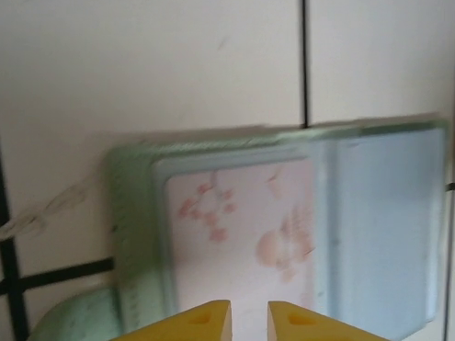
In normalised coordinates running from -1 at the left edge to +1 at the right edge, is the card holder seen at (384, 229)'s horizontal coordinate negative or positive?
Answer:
Positive.
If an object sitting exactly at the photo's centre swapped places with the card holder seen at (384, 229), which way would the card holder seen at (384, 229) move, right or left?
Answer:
Left.
